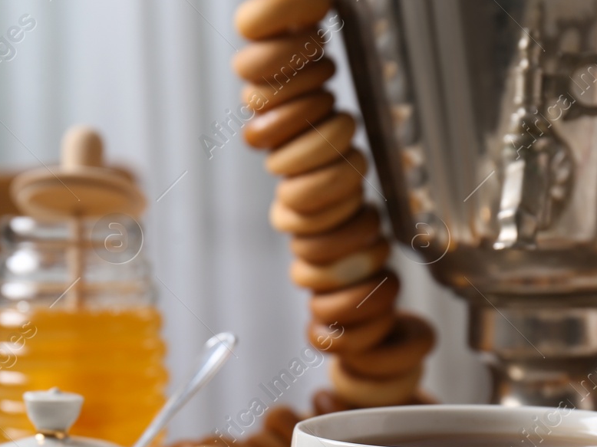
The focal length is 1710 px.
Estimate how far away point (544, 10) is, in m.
0.591
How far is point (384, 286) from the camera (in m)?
0.667
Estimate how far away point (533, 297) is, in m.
0.643
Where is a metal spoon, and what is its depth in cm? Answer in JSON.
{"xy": [192, 386], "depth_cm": 60.2}
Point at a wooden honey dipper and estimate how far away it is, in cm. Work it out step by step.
Position in the image: (77, 195)
Opposite edges: (67, 306), (84, 126)
Size in pixels = sqrt((84 - 67)**2 + (306 - 126)**2) = 181 px
Physical size ~ 7.6 cm
Distance = focal length * physical size / size in pixels = 1710 * 7.6 / 181 = 71.8 cm
